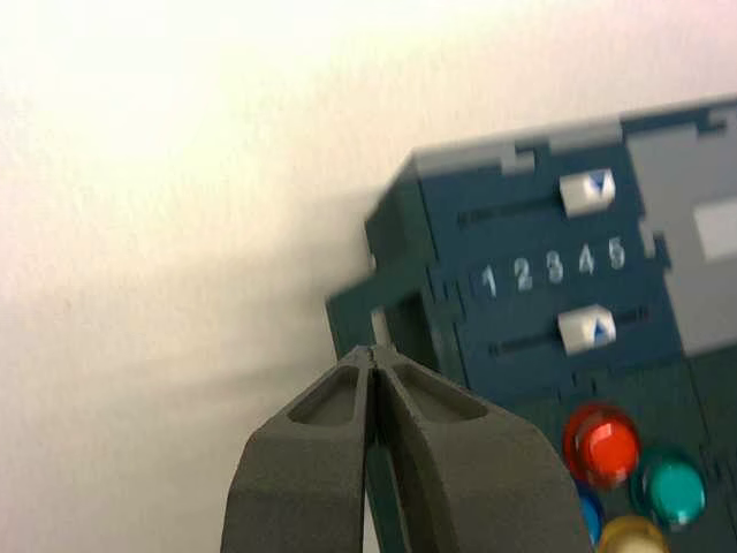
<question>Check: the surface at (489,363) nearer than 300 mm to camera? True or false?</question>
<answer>True</answer>
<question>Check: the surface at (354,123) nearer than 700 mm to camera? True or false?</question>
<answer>True</answer>
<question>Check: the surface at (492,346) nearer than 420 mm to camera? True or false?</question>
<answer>True</answer>
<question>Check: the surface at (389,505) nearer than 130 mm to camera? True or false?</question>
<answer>False</answer>
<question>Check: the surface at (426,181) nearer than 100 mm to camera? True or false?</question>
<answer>False</answer>
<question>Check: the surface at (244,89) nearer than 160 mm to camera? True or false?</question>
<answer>False</answer>
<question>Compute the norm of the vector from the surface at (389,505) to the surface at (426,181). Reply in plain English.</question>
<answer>Just about 131 mm.</answer>
